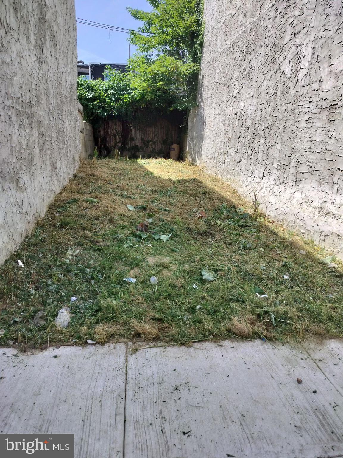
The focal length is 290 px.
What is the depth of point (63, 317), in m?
2.133
